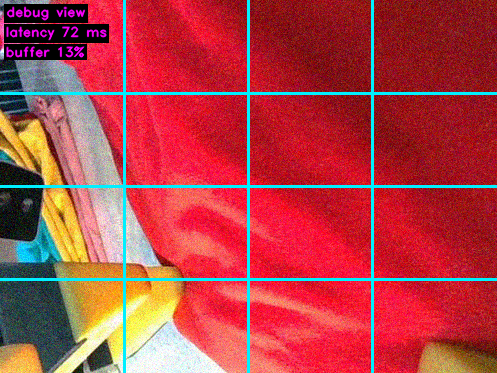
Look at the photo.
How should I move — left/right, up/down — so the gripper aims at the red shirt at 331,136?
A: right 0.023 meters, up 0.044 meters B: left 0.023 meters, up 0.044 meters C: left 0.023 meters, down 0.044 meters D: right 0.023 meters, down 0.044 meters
A: right 0.023 meters, up 0.044 meters
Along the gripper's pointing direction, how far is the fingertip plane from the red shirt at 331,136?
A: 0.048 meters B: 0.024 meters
B: 0.024 meters
